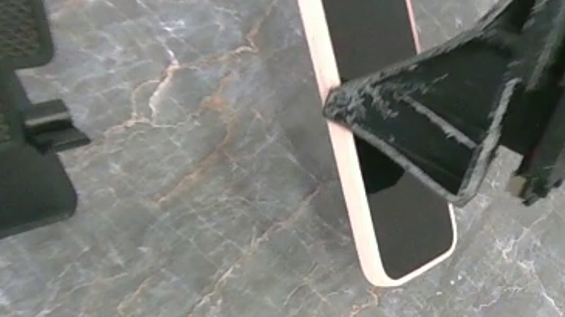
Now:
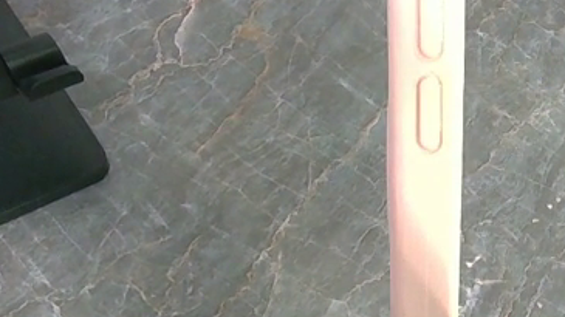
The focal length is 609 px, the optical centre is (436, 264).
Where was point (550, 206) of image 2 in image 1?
[452, 282]
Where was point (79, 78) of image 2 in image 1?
[86, 142]
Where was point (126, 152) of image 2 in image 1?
[94, 195]
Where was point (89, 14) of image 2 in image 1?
[76, 70]
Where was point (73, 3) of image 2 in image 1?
[63, 58]
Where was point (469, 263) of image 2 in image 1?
out of view
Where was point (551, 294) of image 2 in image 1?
out of view
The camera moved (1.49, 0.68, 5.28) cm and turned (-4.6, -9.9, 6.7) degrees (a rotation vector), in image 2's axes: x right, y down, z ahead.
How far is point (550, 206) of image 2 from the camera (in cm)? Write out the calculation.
Match in image 1: (452, 282)
Lens distortion: small
Without the rotation = (452, 282) rotated by (4.6, 9.9, -6.7) degrees = (558, 225)
Disparity in y = 225 - 206 = 19 px
Pixels from centre = 225 - 264 = -39 px
Depth = (focal length · move down - pixels from centre · move ahead) / disparity = (609 · 0.68 - (-39) · 5.28) / 19 = (414.12 - (-205.92)) / 19 = 620.04 / 19 = 32.6 cm
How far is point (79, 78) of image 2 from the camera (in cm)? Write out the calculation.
Match in image 1: (86, 142)
Lens distortion: small
Without the rotation = (86, 142) rotated by (4.6, 9.9, -6.7) degrees = (197, 136)
Disparity in x = 197 - 79 = 118 px
Pixels from centre = 197 - 436 = -239 px
Depth = (focal length · move right - pixels from centre · move ahead) / disparity = (609 · 1.49 - (-239) · 5.28) / 118 = (907.41 - (-1261.92)) / 118 = 2169.33 / 118 = 18.4 cm
